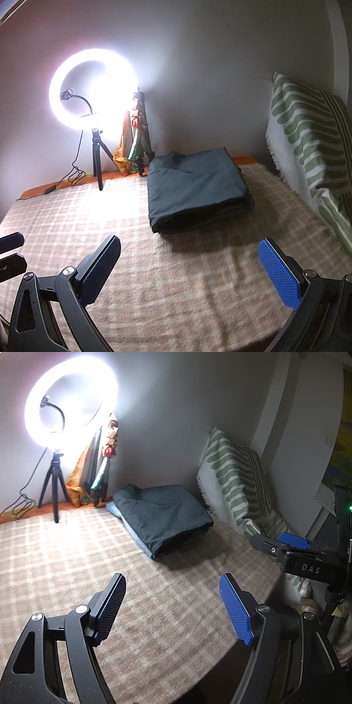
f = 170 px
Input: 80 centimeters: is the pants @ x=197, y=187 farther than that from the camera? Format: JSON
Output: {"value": false}
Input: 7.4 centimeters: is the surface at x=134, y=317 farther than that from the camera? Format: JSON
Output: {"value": true}
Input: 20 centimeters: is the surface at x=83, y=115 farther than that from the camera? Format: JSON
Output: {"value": true}
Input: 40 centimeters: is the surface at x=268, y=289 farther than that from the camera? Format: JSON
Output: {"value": false}
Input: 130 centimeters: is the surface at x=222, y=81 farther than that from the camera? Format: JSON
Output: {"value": false}
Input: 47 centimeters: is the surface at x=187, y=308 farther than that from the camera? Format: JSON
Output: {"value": false}
